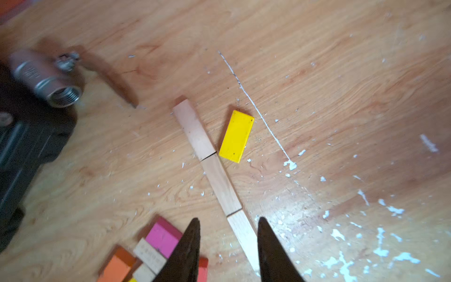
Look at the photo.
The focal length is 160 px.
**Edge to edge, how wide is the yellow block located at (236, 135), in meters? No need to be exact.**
0.03 meters, roughly.

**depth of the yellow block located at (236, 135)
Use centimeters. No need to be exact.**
About 20 centimeters from the camera.

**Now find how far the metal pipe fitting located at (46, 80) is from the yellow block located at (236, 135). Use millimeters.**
235 millimeters

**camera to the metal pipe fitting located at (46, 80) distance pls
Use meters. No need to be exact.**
Its depth is about 0.19 meters.

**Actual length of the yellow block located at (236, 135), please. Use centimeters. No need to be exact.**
Best guess, 6 centimeters.

